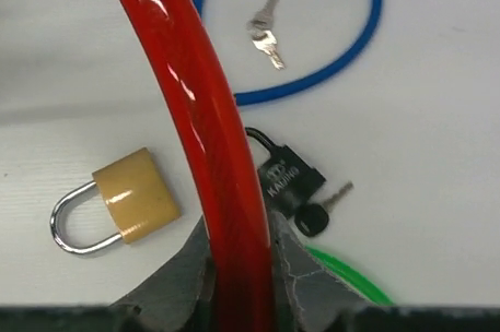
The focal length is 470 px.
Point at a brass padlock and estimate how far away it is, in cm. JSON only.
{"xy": [136, 196], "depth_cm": 38.5}
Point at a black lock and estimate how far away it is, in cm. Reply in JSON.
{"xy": [290, 179], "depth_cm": 38.7}
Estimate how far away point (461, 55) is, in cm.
45.7
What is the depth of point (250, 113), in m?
0.426
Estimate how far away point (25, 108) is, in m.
0.414
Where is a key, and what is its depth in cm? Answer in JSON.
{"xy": [310, 220], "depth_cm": 39.7}
